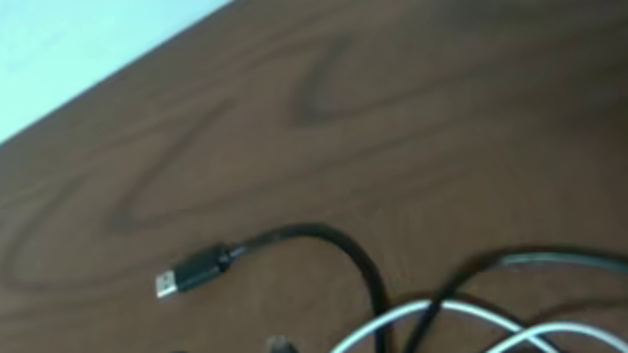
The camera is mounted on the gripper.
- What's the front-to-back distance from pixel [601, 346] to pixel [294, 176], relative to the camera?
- Around 3.3 in
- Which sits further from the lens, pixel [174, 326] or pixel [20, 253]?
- Pixel [20, 253]
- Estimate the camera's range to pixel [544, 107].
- Around 11.3 in
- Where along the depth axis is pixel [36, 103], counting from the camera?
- Around 16.6 in
